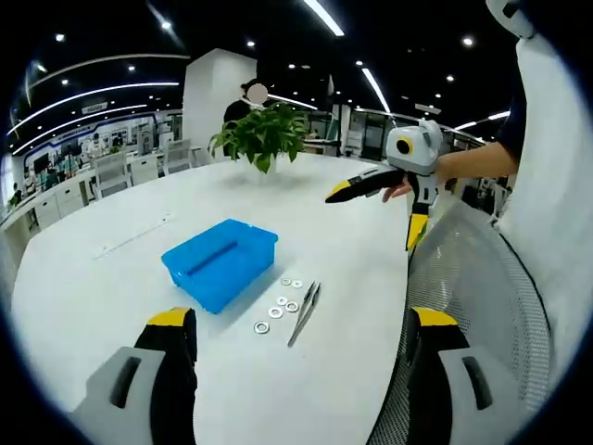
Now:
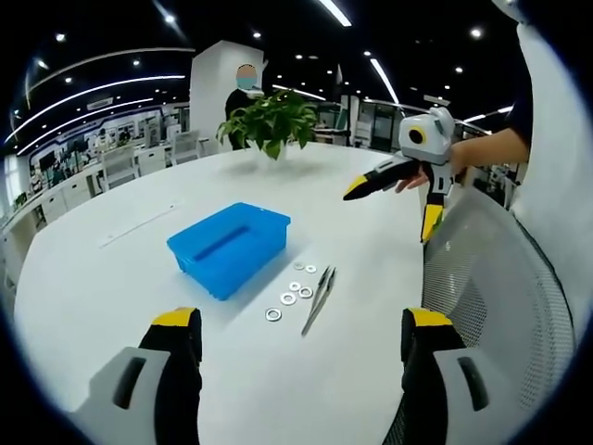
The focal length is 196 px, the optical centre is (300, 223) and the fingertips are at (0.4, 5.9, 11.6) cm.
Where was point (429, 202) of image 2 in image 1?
[414, 212]
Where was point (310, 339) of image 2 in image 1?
[297, 350]
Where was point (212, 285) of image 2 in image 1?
[204, 299]
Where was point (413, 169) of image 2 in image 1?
[398, 178]
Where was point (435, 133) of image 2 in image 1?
[422, 145]
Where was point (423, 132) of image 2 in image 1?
[411, 143]
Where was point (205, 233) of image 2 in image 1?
[196, 249]
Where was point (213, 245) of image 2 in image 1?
[205, 260]
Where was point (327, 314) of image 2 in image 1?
[312, 326]
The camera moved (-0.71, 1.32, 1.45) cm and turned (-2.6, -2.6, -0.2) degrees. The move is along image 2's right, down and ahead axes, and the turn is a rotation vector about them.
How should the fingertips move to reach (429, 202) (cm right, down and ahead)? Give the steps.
In image 1: (414, 212)
Lens distortion: too large to triangulate
Depth by eye ≈ 21.6 cm
Right of the camera ≈ 16.9 cm
Down from the camera ≈ -2.7 cm
Offset = (right, down, depth) - fingertips = (16.9, -2.7, 21.6) - (0.4, 5.9, 11.6) = (16.5, -8.6, 10.0) cm
If I closed now, would that point be between the fingertips? no
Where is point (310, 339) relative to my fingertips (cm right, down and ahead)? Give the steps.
In image 1: (297, 350)
Lens distortion: too large to triangulate
Depth by eye ≈ 18.5 cm
Right of the camera ≈ 1.1 cm
Down from the camera ≈ 12.6 cm
Offset = (right, down, depth) - fingertips = (1.1, 12.6, 18.5) - (0.4, 5.9, 11.6) = (0.7, 6.7, 6.9) cm
If I closed now, would that point be between the fingertips? no
